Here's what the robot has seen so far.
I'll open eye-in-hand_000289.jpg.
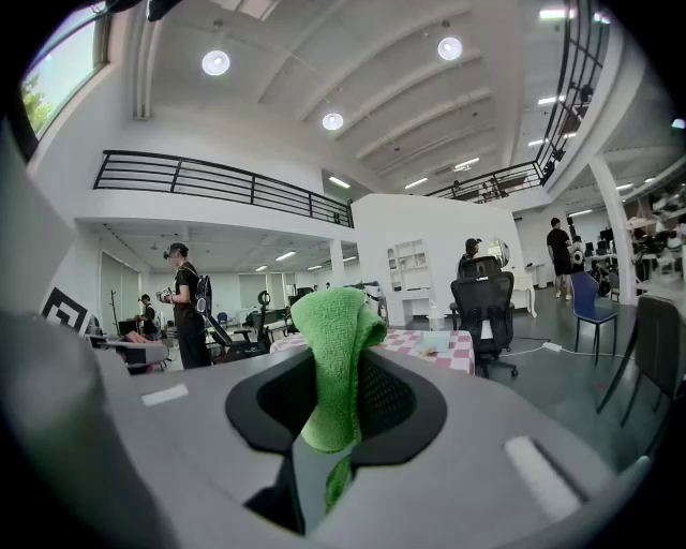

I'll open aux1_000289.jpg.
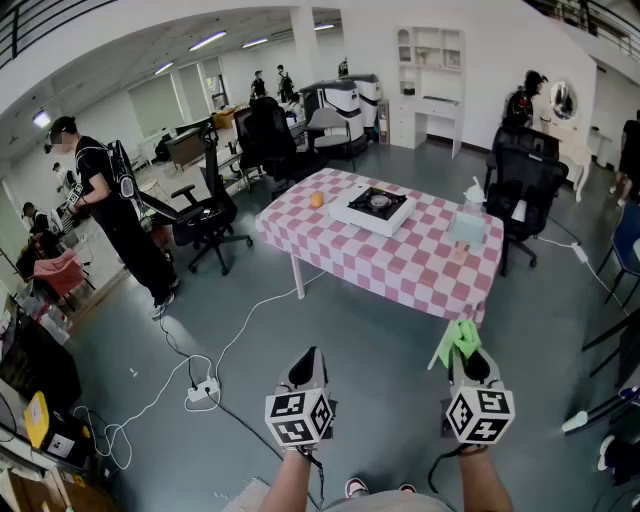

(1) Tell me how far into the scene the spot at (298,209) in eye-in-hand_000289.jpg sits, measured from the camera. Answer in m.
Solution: 3.86 m
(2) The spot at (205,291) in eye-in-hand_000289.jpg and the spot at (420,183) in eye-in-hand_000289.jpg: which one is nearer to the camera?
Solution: The spot at (205,291) in eye-in-hand_000289.jpg
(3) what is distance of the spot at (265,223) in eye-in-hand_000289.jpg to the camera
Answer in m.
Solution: 2.94 m
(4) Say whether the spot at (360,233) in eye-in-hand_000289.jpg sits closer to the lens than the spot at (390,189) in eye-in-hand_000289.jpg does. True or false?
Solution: True
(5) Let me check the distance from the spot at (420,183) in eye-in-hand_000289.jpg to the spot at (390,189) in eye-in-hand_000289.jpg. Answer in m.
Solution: 1.57 m
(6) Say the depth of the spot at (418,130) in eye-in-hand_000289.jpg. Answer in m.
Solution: 4.49 m
